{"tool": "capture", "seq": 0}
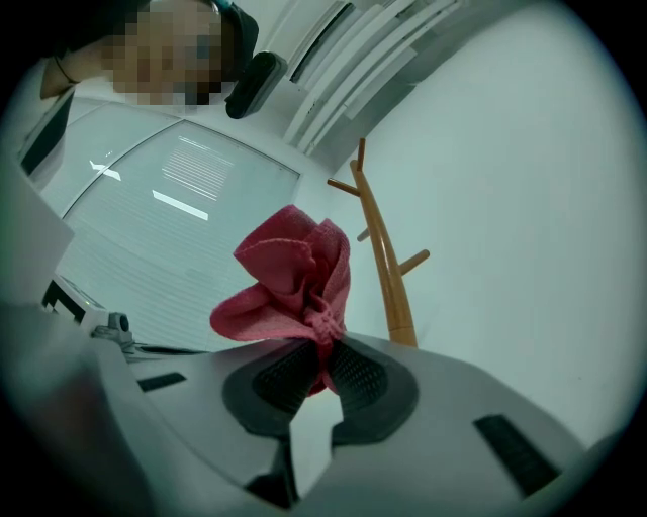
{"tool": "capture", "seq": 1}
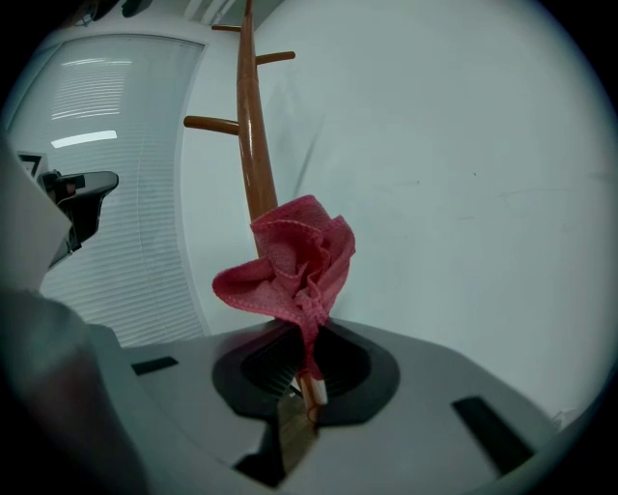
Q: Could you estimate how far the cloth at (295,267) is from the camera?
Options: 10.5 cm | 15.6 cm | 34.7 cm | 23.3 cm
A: 10.5 cm
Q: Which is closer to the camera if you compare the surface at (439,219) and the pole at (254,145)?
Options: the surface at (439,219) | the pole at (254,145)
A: the pole at (254,145)
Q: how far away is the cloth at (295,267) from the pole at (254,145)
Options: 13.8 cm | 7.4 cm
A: 13.8 cm
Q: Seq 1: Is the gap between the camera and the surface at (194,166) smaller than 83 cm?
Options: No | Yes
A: Yes
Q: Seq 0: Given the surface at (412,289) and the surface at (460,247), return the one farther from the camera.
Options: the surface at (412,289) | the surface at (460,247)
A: the surface at (412,289)
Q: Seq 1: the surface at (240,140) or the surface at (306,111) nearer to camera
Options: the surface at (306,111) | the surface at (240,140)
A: the surface at (240,140)
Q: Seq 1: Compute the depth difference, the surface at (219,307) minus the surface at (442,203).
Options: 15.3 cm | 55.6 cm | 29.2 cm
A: 29.2 cm
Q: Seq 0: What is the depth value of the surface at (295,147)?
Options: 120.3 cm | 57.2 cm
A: 120.3 cm
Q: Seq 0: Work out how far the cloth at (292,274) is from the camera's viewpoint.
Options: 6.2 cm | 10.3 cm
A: 10.3 cm
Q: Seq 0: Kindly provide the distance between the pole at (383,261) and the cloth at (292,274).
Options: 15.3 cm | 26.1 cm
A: 15.3 cm
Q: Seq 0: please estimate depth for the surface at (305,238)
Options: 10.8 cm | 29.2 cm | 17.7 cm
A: 10.8 cm
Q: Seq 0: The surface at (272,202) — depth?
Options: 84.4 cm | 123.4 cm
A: 84.4 cm
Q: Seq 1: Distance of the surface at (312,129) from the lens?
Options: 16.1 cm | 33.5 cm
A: 33.5 cm
